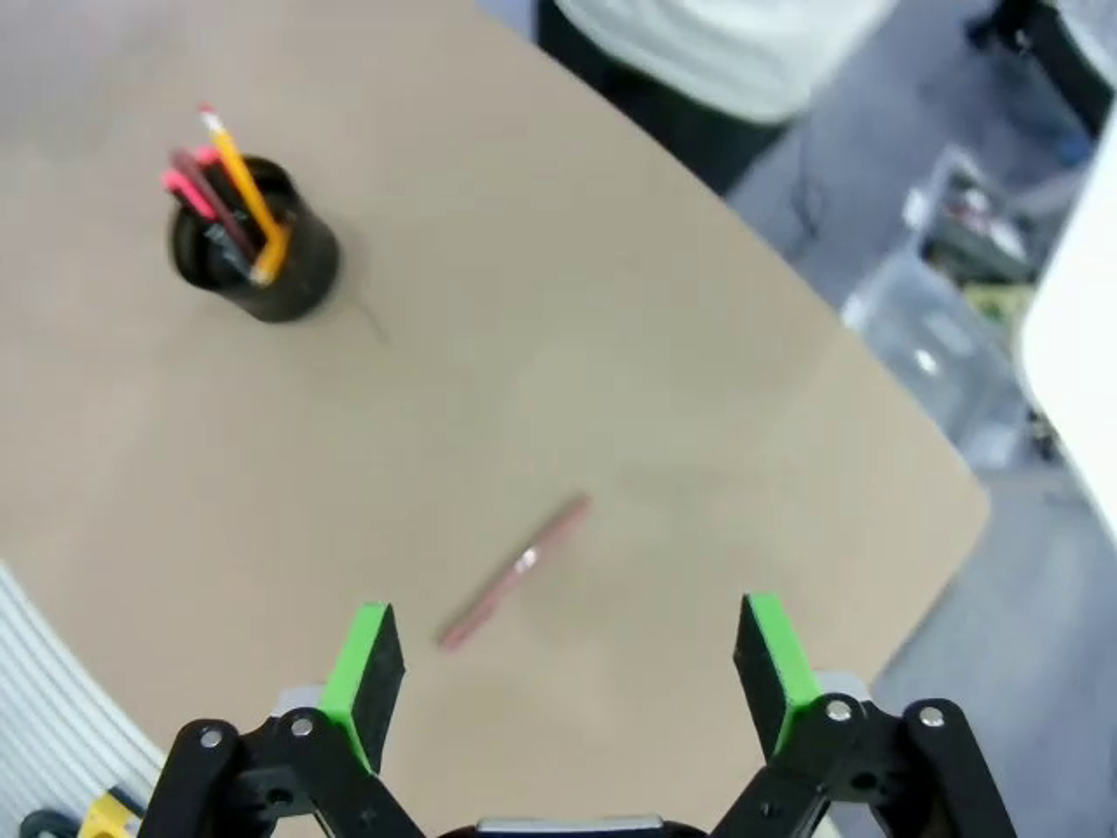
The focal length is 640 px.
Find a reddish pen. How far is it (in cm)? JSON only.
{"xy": [475, 615], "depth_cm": 40.3}
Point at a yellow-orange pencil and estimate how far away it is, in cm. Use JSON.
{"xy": [273, 252], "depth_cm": 30.6}
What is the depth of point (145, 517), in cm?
38.9
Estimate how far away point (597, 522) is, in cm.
41.5
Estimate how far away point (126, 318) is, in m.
0.392
